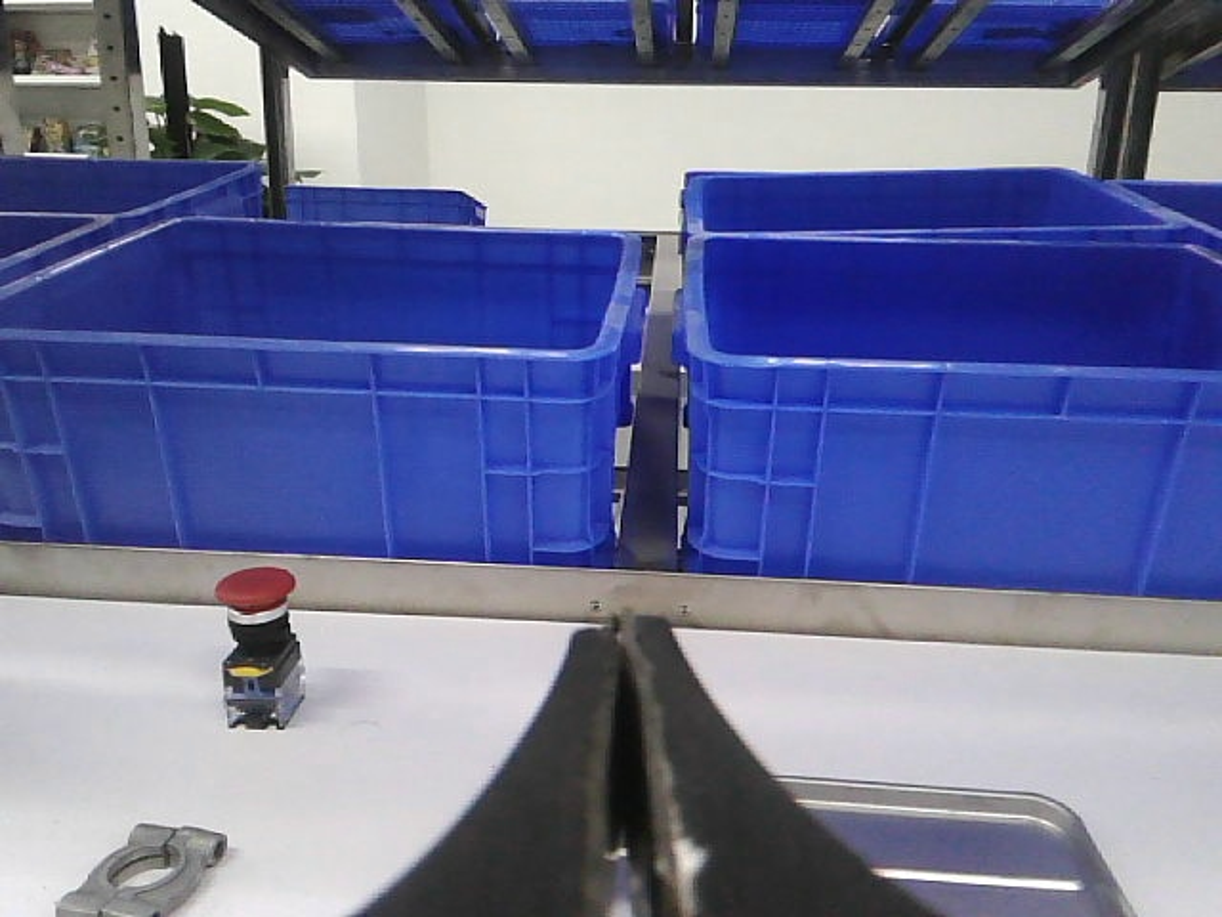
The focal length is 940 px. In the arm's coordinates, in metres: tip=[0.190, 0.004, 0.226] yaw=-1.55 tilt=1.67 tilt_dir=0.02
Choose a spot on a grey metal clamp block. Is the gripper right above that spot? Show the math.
Grey metal clamp block: at (184, 851)
Where the gripper would land: below the picture
Error right in the picture ≈ -0.181 m
Error up in the picture ≈ 0.225 m
Picture right, in the arm's axes = (cos(yaw), sin(yaw)) = (cos(-1.55), sin(-1.55)) = (0.021, -1.000)
Picture up, in the arm's axes = (-sin(yaw), cos(yaw)) = (1.000, 0.021)
Move = error right × picture right + error up × picture up = -0.181 × (0.021, -1.000) + 0.225 × (1.000, 0.021) = (0.221, 0.186) m
Goal = tip + move = (0.190, 0.004) + (0.221, 0.186) = (0.411, 0.190) m
Length of the move = √(0.221² + 0.186²) = 0.289 m
Lined up (within 0.02 m)? 0.289 ≥ 0.02, so no
